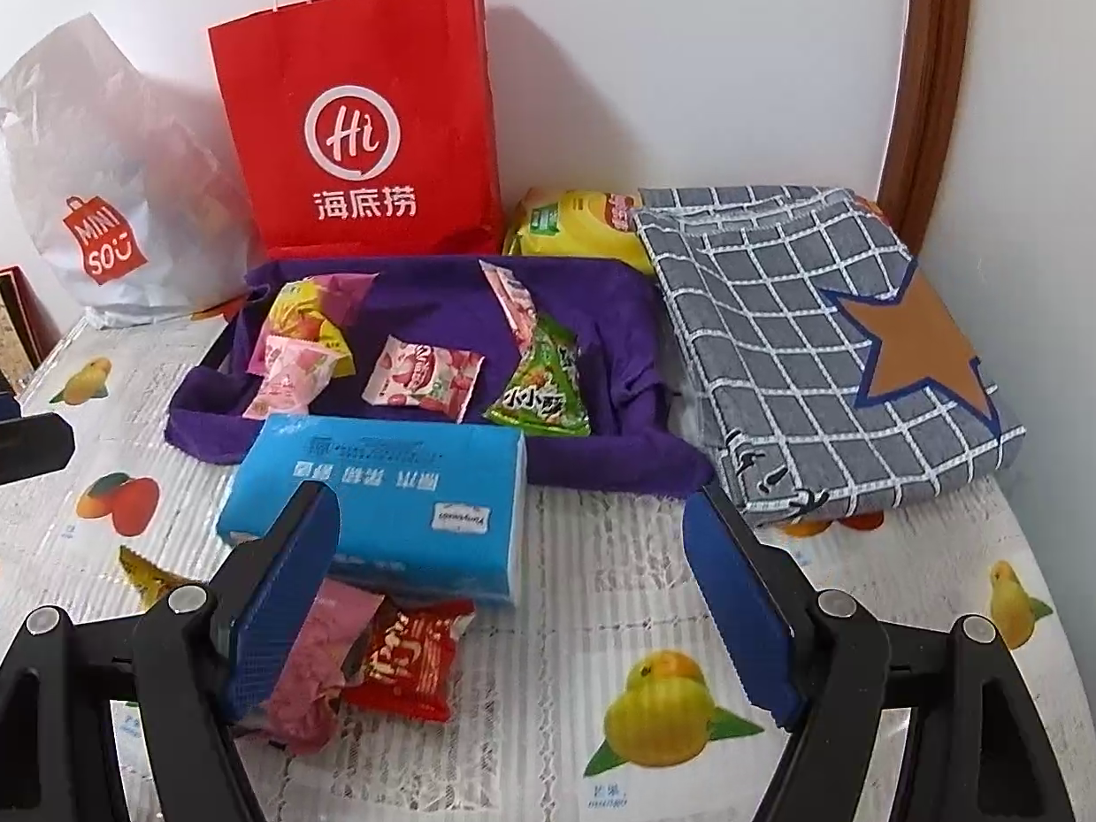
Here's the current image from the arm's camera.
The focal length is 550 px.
**Question:** To make 'the blue tissue pack is ___ the camera than the pink packet located at (427, 378)' false, which would you put in the blank, farther from or closer to?
**Answer:** Farther from

**Question:** With view-space z negative in front of the camera, would the blue tissue pack or the pink packet located at (427, 378) have a z of smaller magnitude? Answer the blue tissue pack or the pink packet located at (427, 378).
**Answer:** The blue tissue pack

